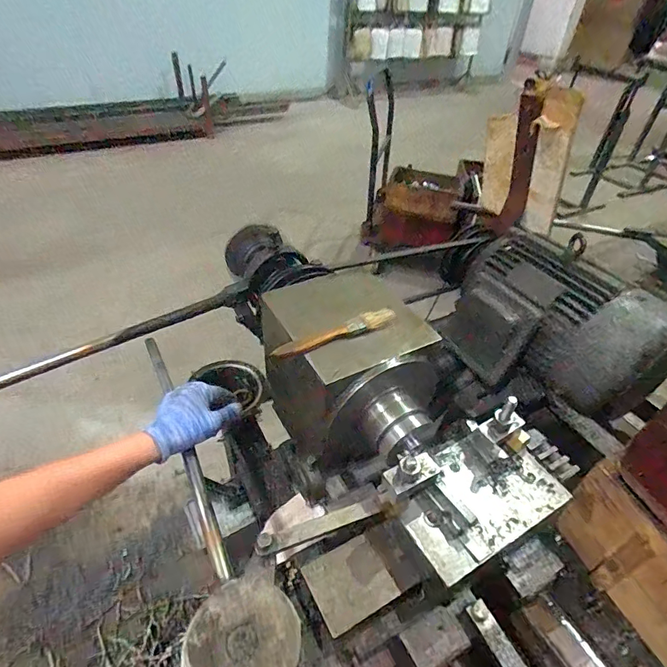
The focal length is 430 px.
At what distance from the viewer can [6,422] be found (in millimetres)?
589

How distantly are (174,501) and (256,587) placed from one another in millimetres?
1177

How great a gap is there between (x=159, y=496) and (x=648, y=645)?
4.321ft

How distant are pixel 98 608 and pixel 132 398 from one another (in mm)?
841

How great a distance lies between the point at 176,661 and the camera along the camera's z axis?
105.5cm

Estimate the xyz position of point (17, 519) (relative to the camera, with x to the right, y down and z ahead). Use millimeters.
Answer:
(-309, 182, 420)

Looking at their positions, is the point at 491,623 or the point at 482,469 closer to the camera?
the point at 491,623

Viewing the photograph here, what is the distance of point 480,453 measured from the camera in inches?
19.24

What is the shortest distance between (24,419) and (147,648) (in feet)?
2.698

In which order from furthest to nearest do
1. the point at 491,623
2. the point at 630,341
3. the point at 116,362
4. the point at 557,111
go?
the point at 557,111 → the point at 116,362 → the point at 630,341 → the point at 491,623

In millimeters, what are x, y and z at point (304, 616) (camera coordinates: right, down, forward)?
(-28, 269, 408)

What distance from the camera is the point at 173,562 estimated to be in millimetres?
1219

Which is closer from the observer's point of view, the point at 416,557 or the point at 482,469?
the point at 416,557

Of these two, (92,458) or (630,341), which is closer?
(92,458)

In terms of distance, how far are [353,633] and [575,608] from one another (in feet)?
1.133

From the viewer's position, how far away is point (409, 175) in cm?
202.5

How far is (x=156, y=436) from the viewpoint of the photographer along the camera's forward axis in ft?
1.631

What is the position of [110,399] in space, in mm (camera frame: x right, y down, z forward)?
(-340, 101, 655)

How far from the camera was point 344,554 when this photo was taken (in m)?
0.442

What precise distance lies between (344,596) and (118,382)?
17.62 inches

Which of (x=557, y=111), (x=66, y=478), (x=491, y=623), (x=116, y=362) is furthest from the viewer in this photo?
(x=557, y=111)

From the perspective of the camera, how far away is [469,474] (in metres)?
0.475

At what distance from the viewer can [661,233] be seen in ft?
3.607
